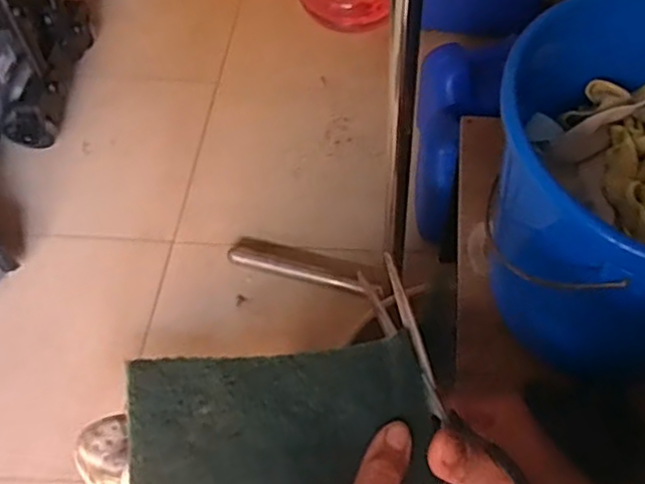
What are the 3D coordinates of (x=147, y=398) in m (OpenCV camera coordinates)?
(-0.075, 0.067, 0.312)

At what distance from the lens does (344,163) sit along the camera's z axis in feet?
4.325

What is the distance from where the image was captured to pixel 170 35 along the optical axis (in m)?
1.527

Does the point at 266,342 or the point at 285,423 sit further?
the point at 266,342

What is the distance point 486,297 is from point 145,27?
116.0 cm

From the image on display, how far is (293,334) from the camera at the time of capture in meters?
1.177

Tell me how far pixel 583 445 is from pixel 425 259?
0.565m

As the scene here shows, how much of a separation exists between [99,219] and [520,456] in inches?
42.85

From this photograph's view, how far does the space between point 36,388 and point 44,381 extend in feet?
0.046

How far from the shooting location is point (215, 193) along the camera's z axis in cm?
129.1

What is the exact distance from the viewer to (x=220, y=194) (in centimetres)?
129.0

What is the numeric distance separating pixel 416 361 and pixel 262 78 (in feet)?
3.920

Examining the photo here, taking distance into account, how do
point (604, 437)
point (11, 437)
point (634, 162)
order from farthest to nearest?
point (11, 437) > point (604, 437) > point (634, 162)

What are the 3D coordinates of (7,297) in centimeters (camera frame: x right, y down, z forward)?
(-52.1, 8.5, 120.5)

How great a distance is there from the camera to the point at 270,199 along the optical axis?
1.279 metres

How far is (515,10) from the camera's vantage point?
1.319m

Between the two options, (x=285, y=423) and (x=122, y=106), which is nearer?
(x=285, y=423)

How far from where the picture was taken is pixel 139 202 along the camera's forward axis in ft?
4.263

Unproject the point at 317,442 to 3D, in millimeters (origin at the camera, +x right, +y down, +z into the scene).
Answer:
(0, 95, 333)

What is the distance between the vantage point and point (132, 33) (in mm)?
1526

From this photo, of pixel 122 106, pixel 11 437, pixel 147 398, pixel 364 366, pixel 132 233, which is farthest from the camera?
pixel 122 106

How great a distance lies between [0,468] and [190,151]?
61.1 centimetres

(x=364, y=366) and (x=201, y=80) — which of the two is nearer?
(x=364, y=366)
